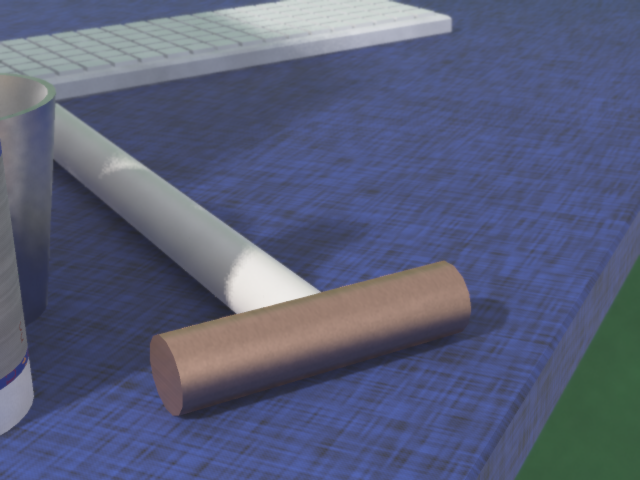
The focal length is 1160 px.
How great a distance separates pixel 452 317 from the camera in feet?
1.33

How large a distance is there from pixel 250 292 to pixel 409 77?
0.39 m

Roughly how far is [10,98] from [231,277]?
115mm

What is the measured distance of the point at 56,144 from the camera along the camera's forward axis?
58.6 centimetres

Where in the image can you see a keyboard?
(212, 43)

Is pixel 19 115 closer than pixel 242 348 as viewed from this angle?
No

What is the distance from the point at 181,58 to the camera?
2.531 feet

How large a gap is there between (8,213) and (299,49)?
0.48m

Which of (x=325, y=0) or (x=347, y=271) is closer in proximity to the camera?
(x=347, y=271)

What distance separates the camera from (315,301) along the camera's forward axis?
38.7 cm

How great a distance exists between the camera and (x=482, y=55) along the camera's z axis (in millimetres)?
820

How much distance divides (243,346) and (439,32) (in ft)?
1.83

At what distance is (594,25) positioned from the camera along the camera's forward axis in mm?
905

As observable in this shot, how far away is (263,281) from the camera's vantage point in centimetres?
40.9

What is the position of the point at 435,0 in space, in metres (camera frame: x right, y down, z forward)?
(0.101, -0.210, 1.015)

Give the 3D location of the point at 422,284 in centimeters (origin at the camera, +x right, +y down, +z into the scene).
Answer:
(3.6, 1.5, 40.2)

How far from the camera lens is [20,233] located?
41.6 cm

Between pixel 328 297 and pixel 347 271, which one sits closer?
pixel 328 297
